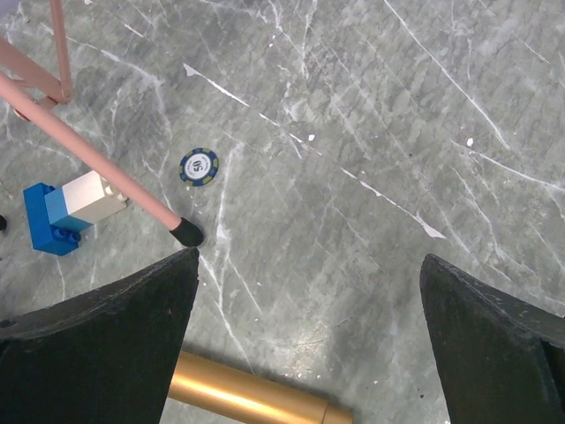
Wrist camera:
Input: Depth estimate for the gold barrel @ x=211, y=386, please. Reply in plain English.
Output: Depth: 0.280 meters.
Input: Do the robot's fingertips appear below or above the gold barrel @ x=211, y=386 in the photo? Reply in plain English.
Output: The robot's fingertips appear above the gold barrel @ x=211, y=386 in the photo.
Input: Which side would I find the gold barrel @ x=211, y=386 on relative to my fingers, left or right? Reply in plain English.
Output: Pretty sure it's left.
